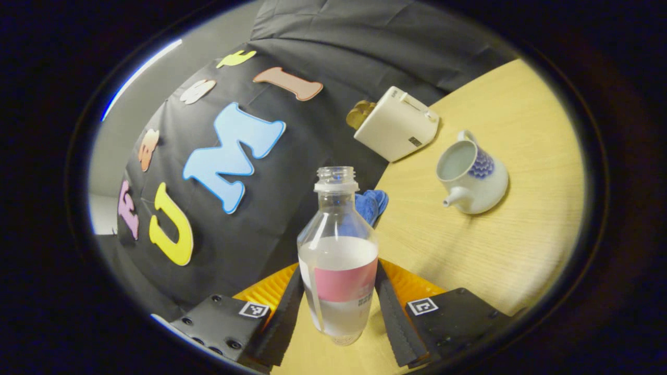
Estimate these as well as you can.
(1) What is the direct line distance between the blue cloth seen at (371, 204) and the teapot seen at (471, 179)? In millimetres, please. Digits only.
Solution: 316
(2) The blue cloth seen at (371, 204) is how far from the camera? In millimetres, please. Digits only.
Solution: 432
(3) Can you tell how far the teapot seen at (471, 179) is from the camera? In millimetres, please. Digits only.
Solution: 123
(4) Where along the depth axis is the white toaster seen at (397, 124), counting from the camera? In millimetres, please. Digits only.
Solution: 346
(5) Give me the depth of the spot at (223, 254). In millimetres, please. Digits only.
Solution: 480
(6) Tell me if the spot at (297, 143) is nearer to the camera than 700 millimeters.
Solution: Yes
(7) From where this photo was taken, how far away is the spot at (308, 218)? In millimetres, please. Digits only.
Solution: 536
